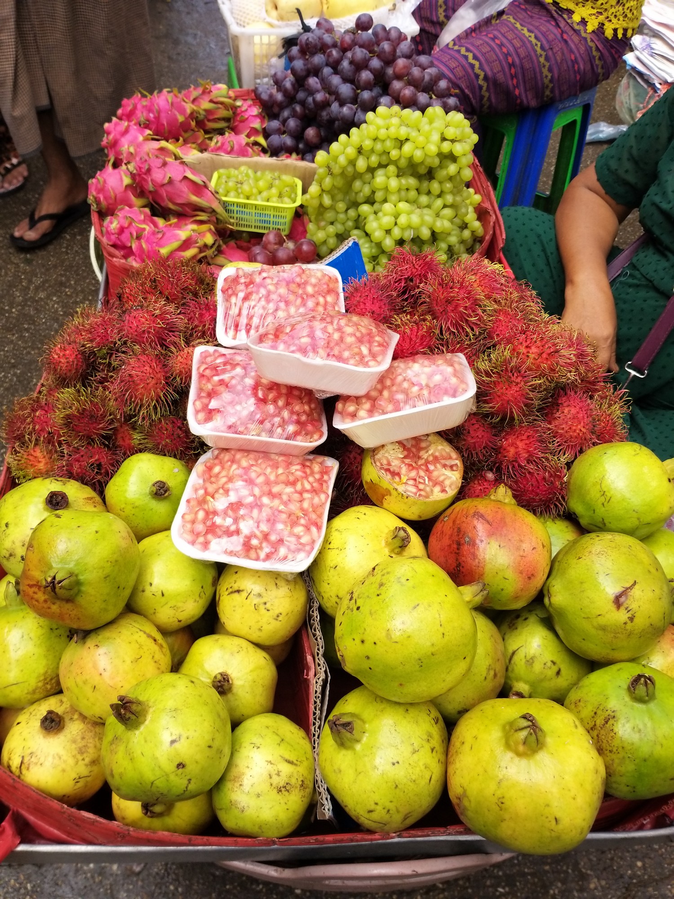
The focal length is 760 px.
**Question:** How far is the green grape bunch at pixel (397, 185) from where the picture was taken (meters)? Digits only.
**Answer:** 0.844

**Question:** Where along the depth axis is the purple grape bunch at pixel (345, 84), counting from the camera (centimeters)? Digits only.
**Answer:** 98.6

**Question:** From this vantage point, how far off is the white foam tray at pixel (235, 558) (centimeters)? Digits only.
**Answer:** 61.8

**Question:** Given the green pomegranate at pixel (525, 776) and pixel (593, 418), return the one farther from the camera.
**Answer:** pixel (593, 418)

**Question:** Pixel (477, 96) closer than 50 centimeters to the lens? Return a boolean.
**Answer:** False

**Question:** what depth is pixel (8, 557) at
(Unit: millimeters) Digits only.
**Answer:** 628

